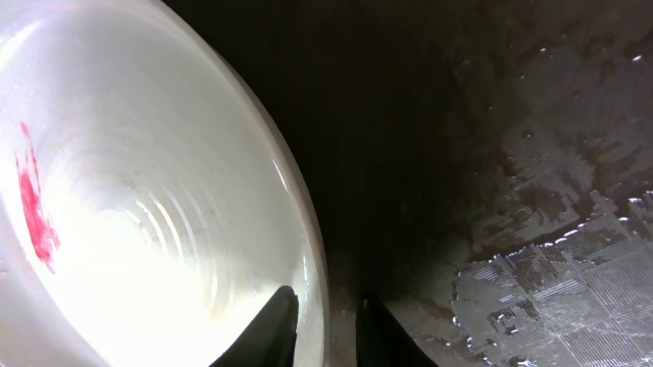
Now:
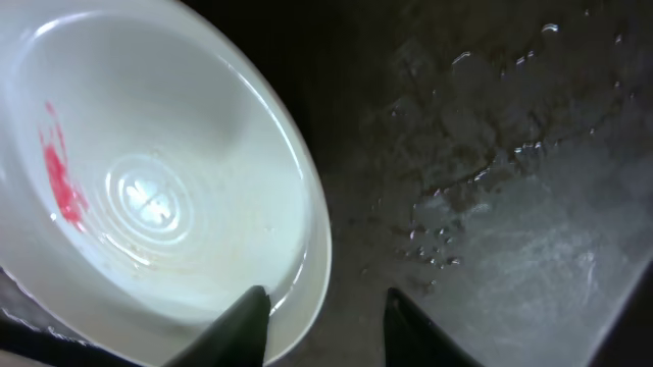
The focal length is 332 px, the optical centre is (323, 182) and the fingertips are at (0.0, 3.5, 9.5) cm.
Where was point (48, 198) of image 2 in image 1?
[21, 231]
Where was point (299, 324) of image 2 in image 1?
out of view
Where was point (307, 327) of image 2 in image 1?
out of view
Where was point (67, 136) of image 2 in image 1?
[41, 163]
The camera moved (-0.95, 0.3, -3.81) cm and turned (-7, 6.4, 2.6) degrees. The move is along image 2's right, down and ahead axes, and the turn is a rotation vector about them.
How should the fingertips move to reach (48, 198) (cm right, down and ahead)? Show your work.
In image 1: (21, 231)
Lens distortion: small
Corrected for the turn = (21, 231) rotated by (7, -6.4, -2.6) degrees = (-48, 209)
Parallax in x = -48 - 48 = -96 px
Pixels from centre = -48 - 323 = -371 px
Depth = (focal length × move right - pixels from centre × move ahead) / parallax = (332 × (-0.95) - (-371) × (-3.81)) / (-96) = (-315.4 - 1413.51) / (-96) = -1728.91 / (-96) = 18.0 cm
Right of the camera ≈ -15.1 cm
Down from the camera ≈ 0.9 cm
From the fingertips = (right, down, depth) - fingertips = (-15.1, 0.9, 18.0) - (0.0, 3.5, 9.5) = (-15.1, -2.6, 8.5) cm
Between the fingers? no
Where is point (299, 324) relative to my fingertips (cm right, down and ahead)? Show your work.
In image 1: out of view, so can't triangulate
Estimated depth ≈ 15.5 cm
Right of the camera = (x - centre x) × depth / focal length = (299 - 323) × 15.5 / 332 = -1.1 cm
Down from the camera = (y - centre y) × depth / focal length = (324 - 182) × 15.5 / 332 = 6.6 cm
From the fingertips = (right, down, depth) - fingertips = (-1.1, 6.6, 15.5) - (0.0, 3.5, 9.5) = (-1.1, 3.1, 6.0) cm
Between the fingers? no
